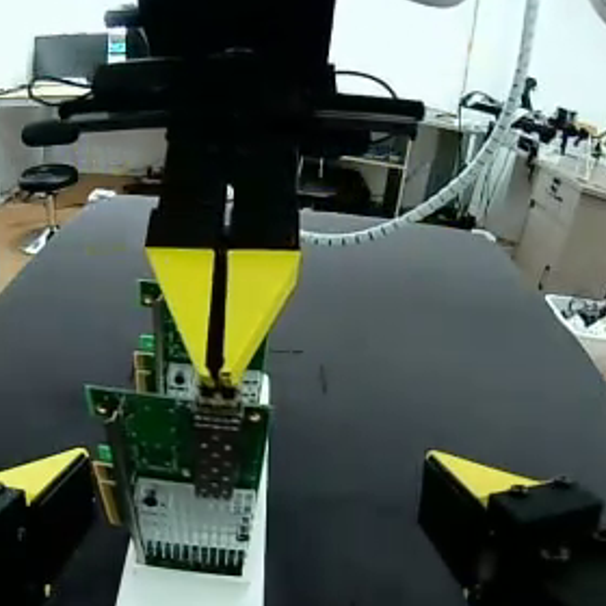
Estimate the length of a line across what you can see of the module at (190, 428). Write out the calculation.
True span ≈ 5.9 cm
Endpoints: (96, 416), (266, 439)
Span in pixels = √((266 - 96)² + (439 - 416)²) = 172 px
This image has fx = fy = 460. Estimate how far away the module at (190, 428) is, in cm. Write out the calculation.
Depth = focal length × true span / span in pixels = 460 × 5.9 / 172 = 15.8 cm
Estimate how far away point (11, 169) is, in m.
2.684
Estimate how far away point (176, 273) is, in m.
0.134
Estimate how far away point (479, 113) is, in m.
2.320
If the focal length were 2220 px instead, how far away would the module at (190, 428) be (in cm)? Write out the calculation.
Depth = focal length × true span / span in pixels = 2220 × 5.9 / 172 = 76.2 cm
